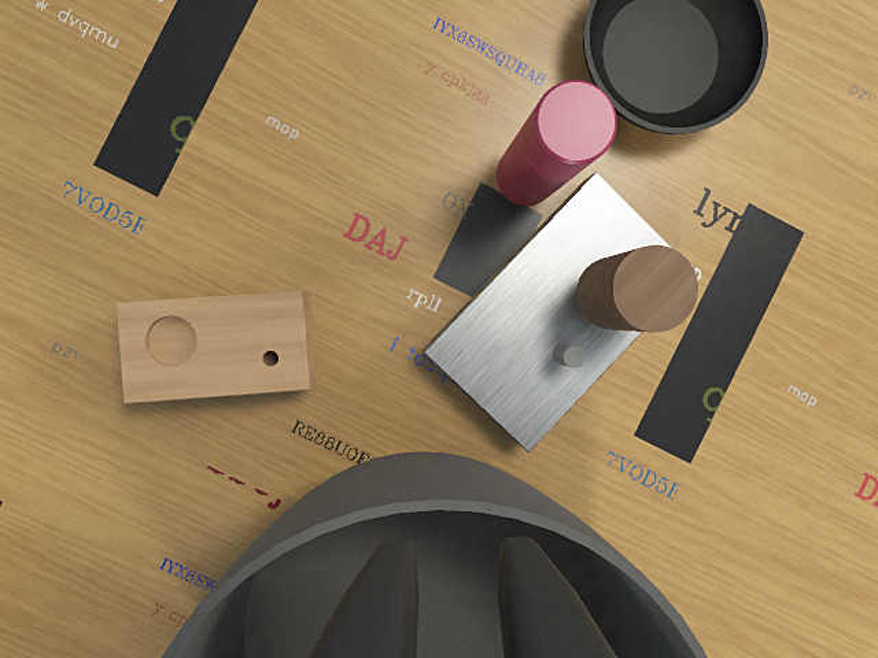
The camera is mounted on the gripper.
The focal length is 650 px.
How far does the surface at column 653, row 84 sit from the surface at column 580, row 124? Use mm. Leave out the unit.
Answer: 109
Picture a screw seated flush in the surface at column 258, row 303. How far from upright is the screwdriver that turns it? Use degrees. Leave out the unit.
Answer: 0
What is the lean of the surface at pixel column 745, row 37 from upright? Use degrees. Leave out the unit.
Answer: 33
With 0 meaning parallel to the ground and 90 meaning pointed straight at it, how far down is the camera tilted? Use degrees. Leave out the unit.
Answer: 86
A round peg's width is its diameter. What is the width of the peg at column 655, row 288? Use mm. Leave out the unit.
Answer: 33
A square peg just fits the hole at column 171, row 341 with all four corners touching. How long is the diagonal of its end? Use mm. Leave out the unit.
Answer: 21
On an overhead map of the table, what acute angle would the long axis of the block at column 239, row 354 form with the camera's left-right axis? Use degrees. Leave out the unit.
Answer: 4
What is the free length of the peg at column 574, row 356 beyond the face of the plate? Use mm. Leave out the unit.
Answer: 19
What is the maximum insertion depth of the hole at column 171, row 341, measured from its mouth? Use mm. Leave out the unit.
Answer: 4
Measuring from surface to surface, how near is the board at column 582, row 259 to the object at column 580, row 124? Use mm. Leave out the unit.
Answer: 7
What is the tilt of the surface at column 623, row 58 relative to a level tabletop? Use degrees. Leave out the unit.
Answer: 0
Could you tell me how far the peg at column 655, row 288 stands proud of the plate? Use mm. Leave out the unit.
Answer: 49
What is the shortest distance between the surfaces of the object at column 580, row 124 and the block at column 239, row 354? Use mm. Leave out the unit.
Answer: 102
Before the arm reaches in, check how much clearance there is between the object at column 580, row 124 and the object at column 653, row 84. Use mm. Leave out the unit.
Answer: 29
